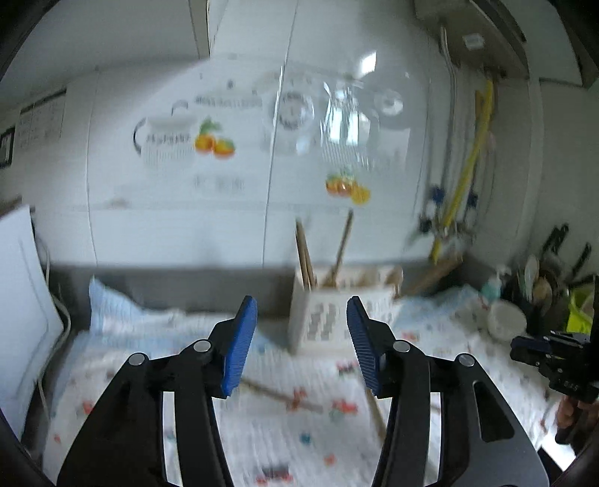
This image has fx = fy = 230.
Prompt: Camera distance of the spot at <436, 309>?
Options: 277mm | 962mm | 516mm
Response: 516mm

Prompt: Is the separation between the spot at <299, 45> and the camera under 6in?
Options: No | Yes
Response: No

